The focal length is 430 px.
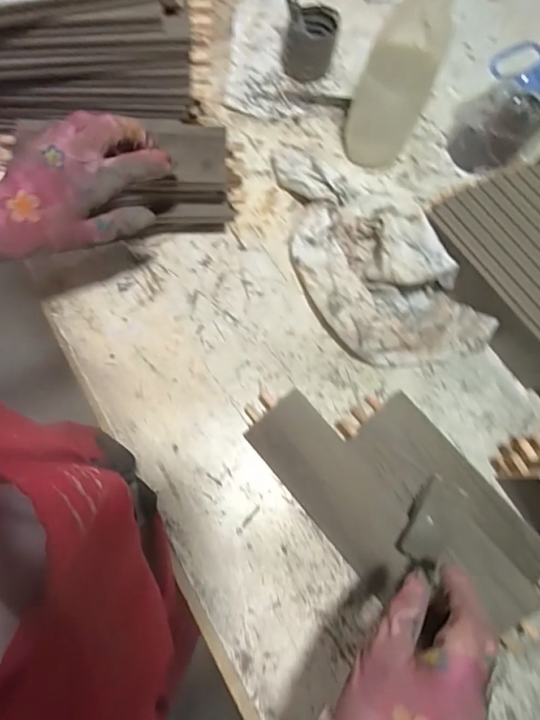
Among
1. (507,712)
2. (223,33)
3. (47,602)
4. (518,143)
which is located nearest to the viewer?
(47,602)

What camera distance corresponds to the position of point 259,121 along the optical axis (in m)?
0.54

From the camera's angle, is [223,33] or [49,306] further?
[223,33]

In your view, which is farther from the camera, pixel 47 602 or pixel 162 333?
pixel 162 333

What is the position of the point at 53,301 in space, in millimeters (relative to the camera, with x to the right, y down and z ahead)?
(-235, -64, 452)

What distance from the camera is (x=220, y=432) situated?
425 millimetres

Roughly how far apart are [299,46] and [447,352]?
1.348 feet

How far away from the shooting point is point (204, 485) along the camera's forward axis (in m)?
0.41

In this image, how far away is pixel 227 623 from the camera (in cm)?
38.4

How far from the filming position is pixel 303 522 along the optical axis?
0.41 meters

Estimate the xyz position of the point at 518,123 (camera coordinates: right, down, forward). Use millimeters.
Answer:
(264, -255, 463)

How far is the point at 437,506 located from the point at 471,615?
0.334 feet

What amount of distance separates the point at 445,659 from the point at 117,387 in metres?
0.34

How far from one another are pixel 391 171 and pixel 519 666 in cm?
52.5

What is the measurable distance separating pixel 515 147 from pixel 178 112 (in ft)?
1.27

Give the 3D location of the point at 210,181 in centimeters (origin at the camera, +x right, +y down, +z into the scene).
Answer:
(-5.9, -17.2, 40.4)

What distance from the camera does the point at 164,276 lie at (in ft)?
1.55

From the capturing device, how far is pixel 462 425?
1.482 ft

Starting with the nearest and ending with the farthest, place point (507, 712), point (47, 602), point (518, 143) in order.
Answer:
1. point (47, 602)
2. point (507, 712)
3. point (518, 143)

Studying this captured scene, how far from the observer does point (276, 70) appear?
55.7 cm

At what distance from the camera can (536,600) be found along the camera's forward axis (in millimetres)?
377

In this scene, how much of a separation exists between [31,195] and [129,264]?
0.16 metres

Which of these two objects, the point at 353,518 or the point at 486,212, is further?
the point at 486,212
